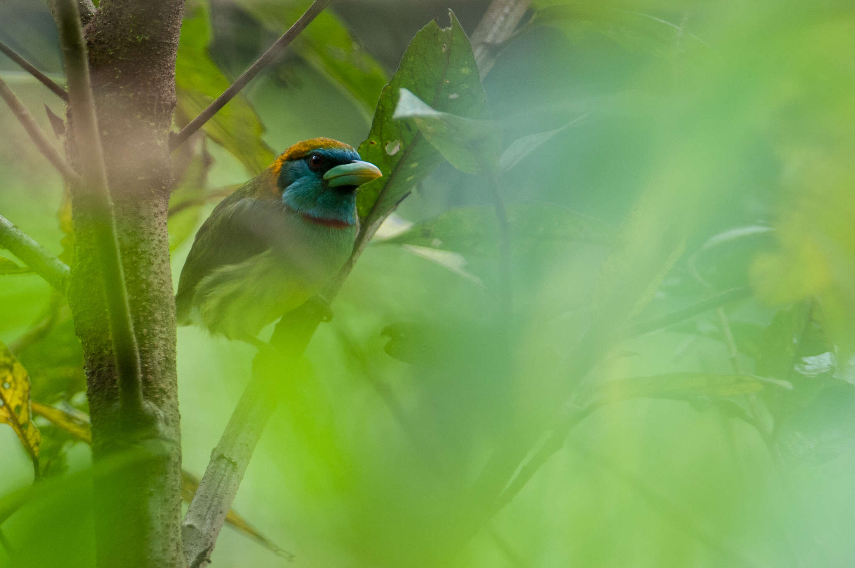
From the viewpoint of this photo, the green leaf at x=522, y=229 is 16 inches away.
